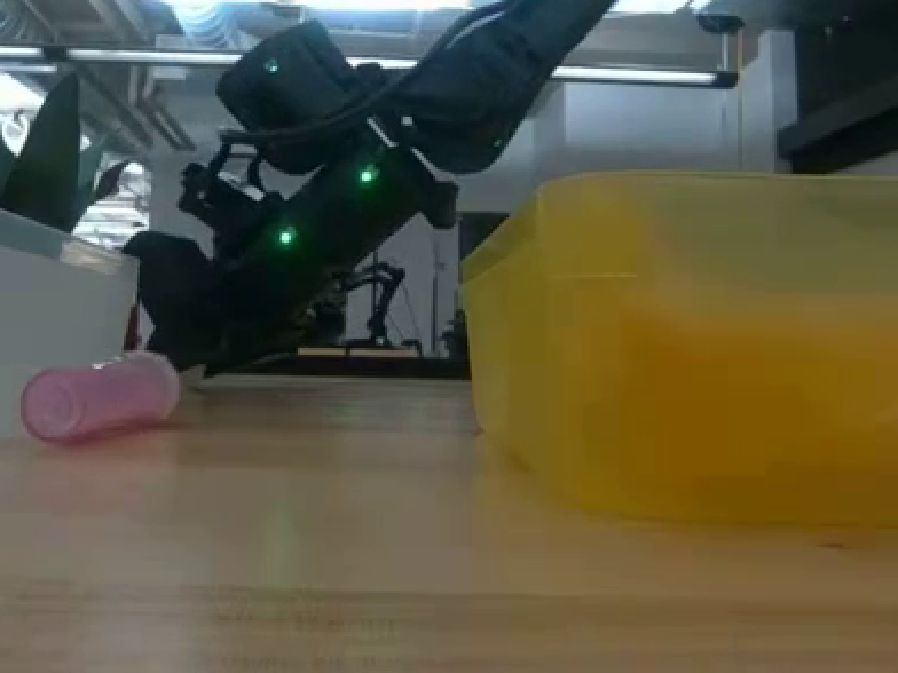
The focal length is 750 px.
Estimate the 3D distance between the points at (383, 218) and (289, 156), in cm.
7.4
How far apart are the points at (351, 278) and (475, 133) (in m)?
0.12
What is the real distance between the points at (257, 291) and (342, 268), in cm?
5.1
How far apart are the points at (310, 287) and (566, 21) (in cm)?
20.8
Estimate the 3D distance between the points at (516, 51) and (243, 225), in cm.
18.3
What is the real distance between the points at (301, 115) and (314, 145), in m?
0.02
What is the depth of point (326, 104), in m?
0.42
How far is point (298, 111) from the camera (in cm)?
42.1
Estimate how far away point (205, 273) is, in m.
0.40
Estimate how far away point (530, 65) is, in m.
0.41
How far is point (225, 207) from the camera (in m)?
0.44
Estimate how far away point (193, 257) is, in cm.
40.0
